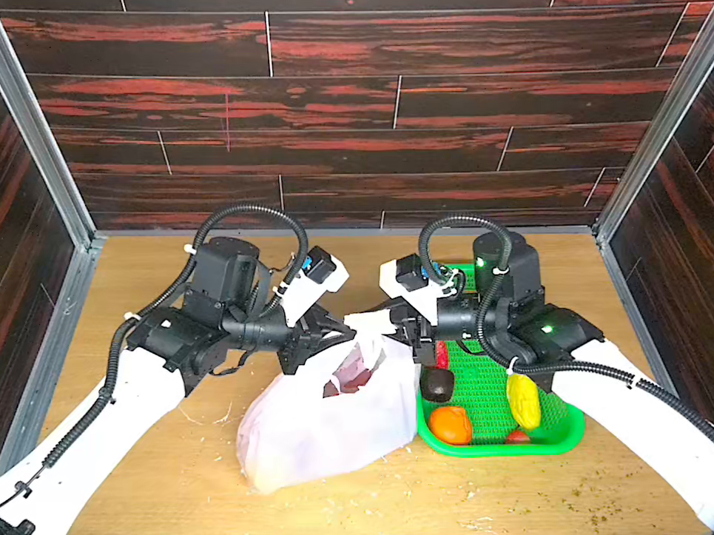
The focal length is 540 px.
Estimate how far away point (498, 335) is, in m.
0.595
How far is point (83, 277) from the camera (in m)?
1.179
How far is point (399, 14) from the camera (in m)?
0.869
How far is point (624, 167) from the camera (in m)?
1.125
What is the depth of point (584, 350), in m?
0.544
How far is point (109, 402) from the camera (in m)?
0.480
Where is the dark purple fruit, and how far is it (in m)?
(436, 385), 0.926 m
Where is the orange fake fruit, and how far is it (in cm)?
(451, 425), 86.7 cm
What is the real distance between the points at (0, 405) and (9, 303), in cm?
18.1
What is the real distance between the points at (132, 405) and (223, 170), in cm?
70.7
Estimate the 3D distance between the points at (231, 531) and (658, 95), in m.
1.063
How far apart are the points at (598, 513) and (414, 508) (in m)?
0.283
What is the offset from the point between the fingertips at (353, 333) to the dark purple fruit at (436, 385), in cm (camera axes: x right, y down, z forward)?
15.7, 11.0, 22.4
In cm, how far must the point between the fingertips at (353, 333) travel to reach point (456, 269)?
16.7
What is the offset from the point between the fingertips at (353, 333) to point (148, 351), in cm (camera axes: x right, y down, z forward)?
-21.0, 0.1, -17.7
